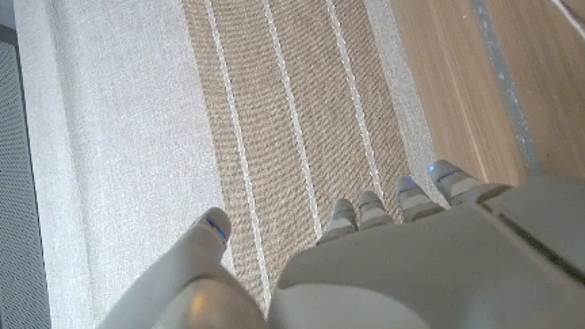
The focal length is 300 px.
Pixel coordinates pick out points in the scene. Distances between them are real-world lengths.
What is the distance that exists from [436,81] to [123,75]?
564mm

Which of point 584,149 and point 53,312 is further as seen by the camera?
point 53,312

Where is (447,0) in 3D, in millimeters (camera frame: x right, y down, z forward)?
(139, -136, 269)

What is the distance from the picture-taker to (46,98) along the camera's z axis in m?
0.630

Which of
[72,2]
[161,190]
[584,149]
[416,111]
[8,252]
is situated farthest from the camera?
[8,252]

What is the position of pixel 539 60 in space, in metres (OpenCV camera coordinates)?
(0.140, -0.055, 0.172)

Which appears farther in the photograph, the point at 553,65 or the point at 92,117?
the point at 92,117

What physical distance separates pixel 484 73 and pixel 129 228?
0.596 metres

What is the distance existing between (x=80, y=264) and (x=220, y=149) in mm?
361

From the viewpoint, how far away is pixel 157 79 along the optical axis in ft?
1.865

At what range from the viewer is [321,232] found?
0.488 meters

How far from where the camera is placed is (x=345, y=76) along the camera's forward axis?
48.9 centimetres

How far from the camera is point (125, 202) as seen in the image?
0.573 meters

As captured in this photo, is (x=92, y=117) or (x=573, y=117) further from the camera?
(x=92, y=117)

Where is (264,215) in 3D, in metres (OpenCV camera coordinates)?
(-0.048, 0.079, 0.510)

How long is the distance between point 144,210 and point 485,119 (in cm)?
55.1

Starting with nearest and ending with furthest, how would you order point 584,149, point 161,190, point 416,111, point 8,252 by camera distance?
point 584,149
point 416,111
point 161,190
point 8,252

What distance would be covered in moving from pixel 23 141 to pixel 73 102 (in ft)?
3.089

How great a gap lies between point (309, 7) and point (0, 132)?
1.388 m

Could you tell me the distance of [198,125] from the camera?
0.545m

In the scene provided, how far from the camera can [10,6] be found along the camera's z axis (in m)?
1.153

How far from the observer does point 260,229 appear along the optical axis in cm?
51.0

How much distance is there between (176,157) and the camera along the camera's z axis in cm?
55.2
